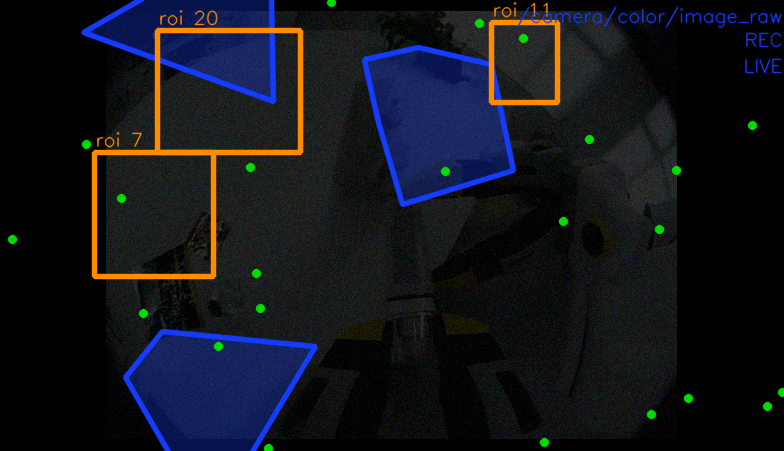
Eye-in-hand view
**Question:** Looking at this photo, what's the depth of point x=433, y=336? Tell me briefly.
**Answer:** From the lens, point x=433, y=336 is about 10.1 cm away.

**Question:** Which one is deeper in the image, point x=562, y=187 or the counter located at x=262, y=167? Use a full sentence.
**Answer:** Out of the counter located at x=262, y=167 and point x=562, y=187, the one further from the camera is the counter located at x=262, y=167.

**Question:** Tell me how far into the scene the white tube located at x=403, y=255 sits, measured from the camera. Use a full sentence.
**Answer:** The depth at the white tube located at x=403, y=255 is 13.3 cm.

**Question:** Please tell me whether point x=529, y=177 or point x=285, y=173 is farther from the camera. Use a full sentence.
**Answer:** As for point x=529, y=177 and point x=285, y=173, the farther away is point x=285, y=173.

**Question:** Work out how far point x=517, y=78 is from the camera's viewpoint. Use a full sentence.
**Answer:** From the look of it, point x=517, y=78 is 146.7 cm from the camera.

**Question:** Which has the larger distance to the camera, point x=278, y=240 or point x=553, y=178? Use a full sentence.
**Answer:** As for point x=278, y=240 and point x=553, y=178, the farther away is point x=278, y=240.

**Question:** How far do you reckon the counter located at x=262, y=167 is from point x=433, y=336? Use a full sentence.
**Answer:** The real-world distance between the counter located at x=262, y=167 and point x=433, y=336 is approximately 33.7 cm.

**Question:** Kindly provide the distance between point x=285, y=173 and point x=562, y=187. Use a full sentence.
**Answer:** The vector from point x=285, y=173 to point x=562, y=187 has a length of 35.3 cm.

